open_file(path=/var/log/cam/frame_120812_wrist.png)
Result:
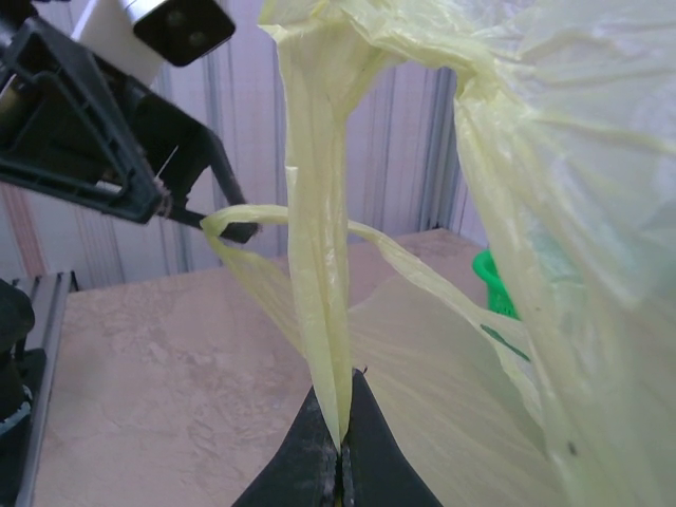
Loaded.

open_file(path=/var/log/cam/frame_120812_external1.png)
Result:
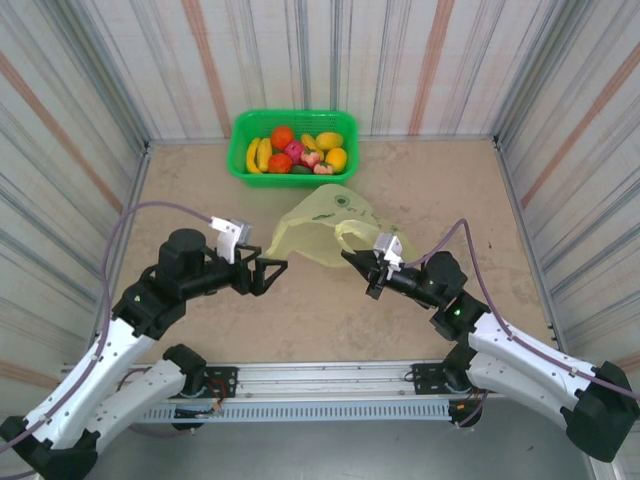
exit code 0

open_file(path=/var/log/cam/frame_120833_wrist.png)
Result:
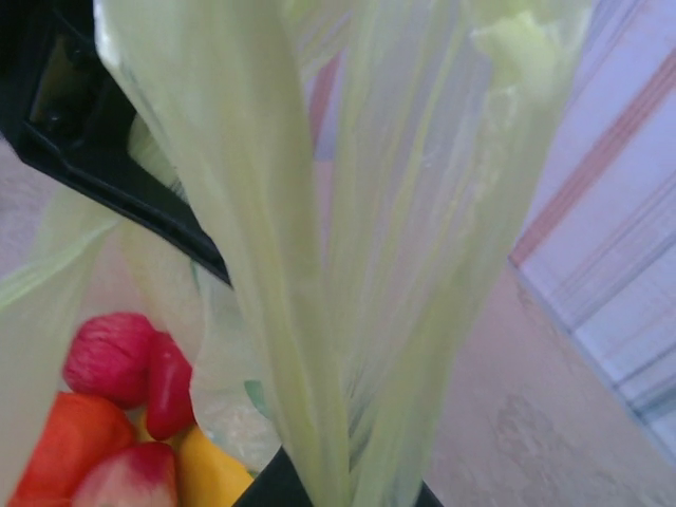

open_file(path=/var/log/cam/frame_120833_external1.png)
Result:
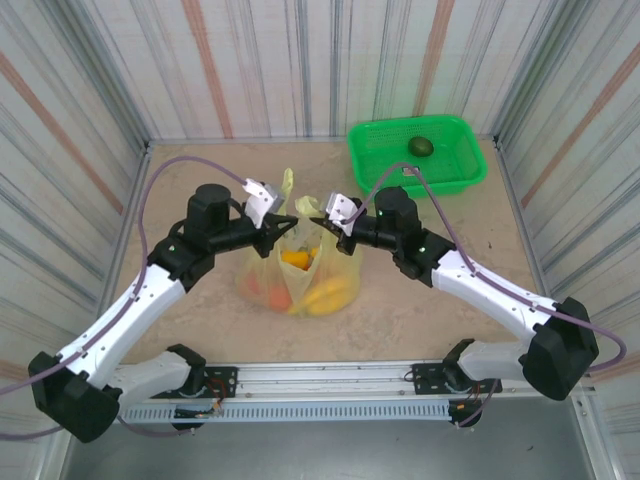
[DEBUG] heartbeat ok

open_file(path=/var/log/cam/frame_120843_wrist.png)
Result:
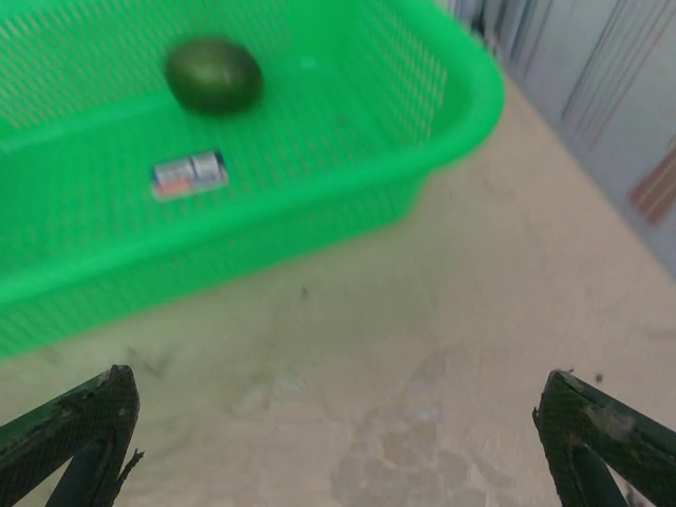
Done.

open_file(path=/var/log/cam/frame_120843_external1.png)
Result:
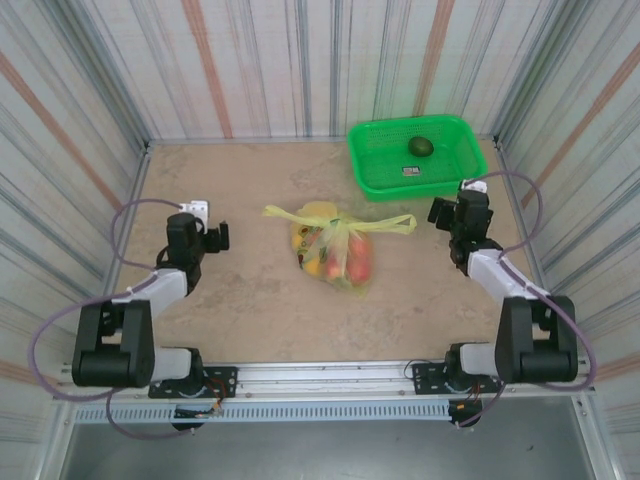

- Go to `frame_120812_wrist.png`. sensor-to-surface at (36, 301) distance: 59 centimetres.
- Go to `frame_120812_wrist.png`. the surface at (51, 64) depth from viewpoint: 18 centimetres.
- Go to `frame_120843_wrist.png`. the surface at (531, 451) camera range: 20 centimetres.
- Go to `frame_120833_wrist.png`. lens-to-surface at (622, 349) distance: 53 centimetres.
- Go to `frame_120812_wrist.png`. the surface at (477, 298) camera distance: 64 centimetres.
